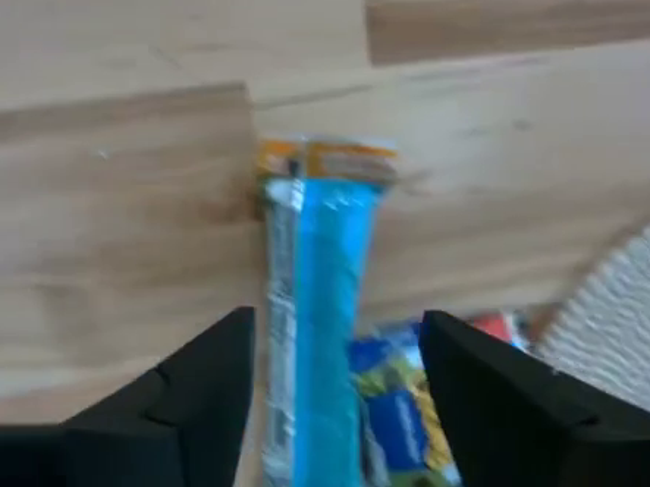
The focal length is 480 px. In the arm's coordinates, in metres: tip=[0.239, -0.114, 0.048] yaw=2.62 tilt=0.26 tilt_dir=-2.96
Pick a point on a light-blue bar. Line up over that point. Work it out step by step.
Light-blue bar: pixel (316, 292)
Going straight down, the gripper lands at: (314, 292)
Offset right in the image ~ 0.000 m
Offset up in the image ~ 0.000 m
Image right, in the arm's axes = (cos(yaw), sin(yaw)) = (cos(2.62), sin(2.62)) = (-0.867, 0.498)
Image up, in the arm's axes = (-sin(yaw), cos(yaw)) = (-0.498, -0.867)
Move = offset right * image right + offset up * image up = 0.000 * (-0.867, 0.498) + 0.000 * (-0.498, -0.867) = (0.000, 0.000) m
New position = tip + move = (0.239, -0.114) + (0.000, 0.000) = (0.239, -0.114) m
Distance to move = sqrt(0.000**2 + 0.000**2) = 0.000 m
Lined up to begin with (within 0.02 m)? 0.000 < 0.02, so yes
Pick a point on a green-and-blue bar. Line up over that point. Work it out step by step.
Green-and-blue bar: pixel (402, 424)
Going straight down, the gripper lands at: (314, 292)
Offset right in the image ~ 0.028 m
Offset up in the image ~ -0.045 m
Image right, in the arm's axes = (cos(yaw), sin(yaw)) = (cos(2.62), sin(2.62)) = (-0.867, 0.498)
Image up, in the arm's axes = (-sin(yaw), cos(yaw)) = (-0.498, -0.867)
Move = offset right * image right + offset up * image up = 0.028 * (-0.867, 0.498) + (-0.045) * (-0.498, -0.867) = (-0.002, 0.053) m
New position = tip + move = (0.239, -0.114) + (-0.002, 0.053) = (0.237, -0.061) m
Distance to move = sqrt((-0.002)**2 + 0.053**2) = 0.053 m
Lined up to begin with (within 0.02 m)? 0.053 >= 0.02, so no
